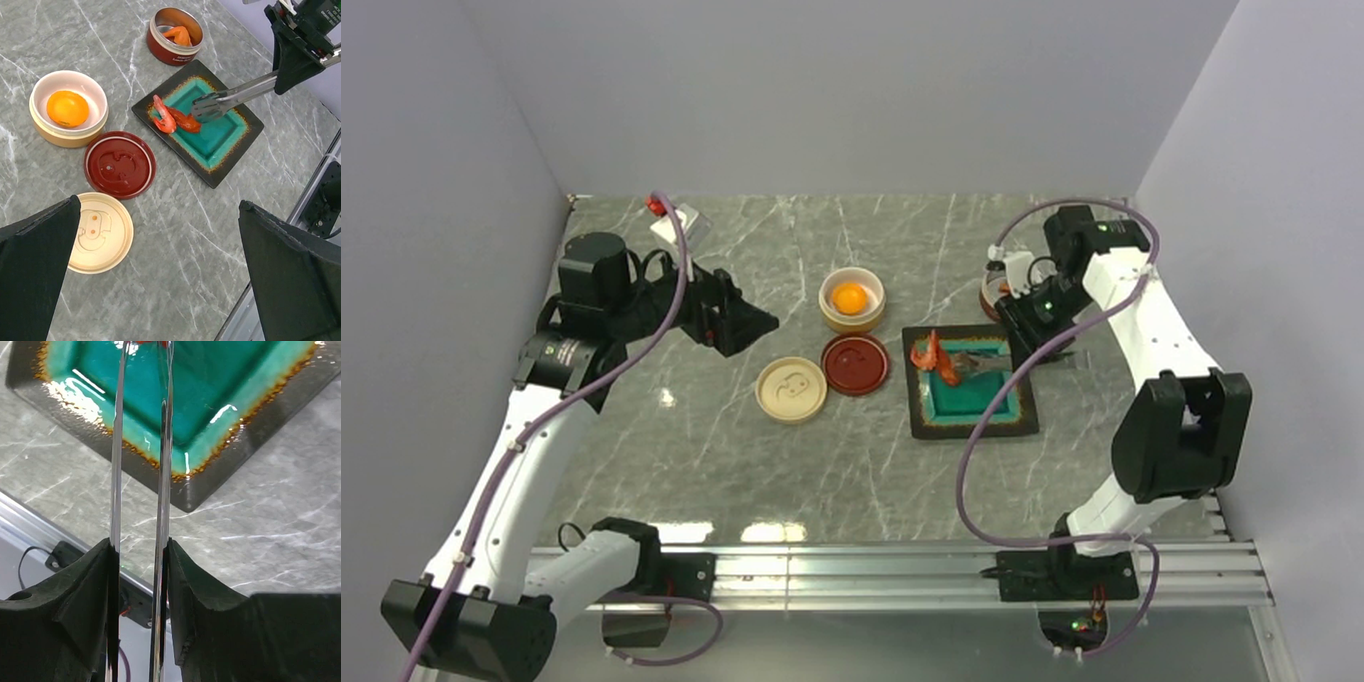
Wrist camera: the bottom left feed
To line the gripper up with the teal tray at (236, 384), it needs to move 6.9 centimeters to the right.
